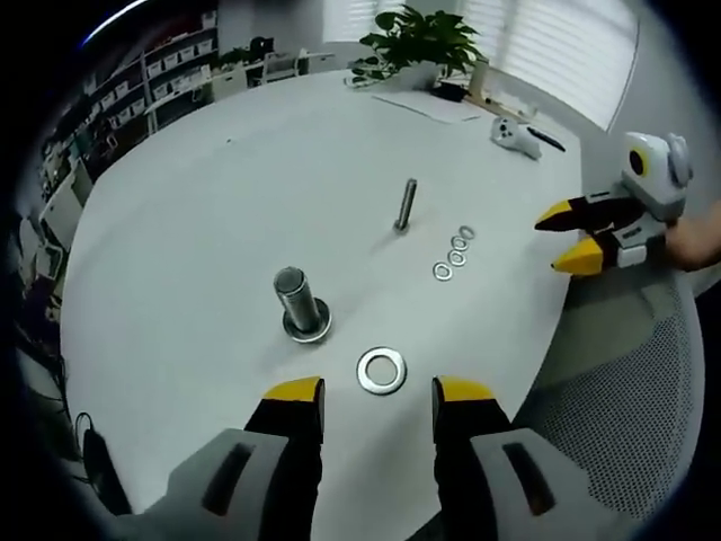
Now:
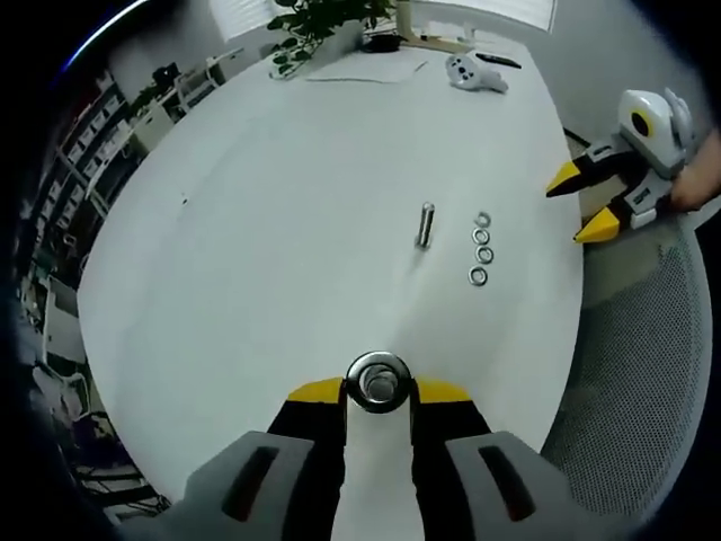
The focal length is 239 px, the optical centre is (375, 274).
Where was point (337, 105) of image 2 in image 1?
[385, 121]
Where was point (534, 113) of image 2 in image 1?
[558, 184]
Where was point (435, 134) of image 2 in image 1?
[455, 165]
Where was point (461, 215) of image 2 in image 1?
[448, 223]
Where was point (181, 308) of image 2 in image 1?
[181, 210]
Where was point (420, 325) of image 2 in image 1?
[368, 289]
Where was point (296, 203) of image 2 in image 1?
[315, 170]
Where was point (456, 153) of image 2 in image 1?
[466, 183]
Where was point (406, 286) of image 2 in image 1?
[370, 254]
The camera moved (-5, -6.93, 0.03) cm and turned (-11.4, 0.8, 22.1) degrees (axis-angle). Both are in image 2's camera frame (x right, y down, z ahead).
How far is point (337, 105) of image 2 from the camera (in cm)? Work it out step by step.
Same point in image 1: (385, 121)
Lens distortion: too large to triangulate
Depth: about 35.2 cm
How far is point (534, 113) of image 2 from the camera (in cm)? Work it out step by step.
Same point in image 1: (558, 184)
Lens distortion: too large to triangulate
Depth: about 32.4 cm
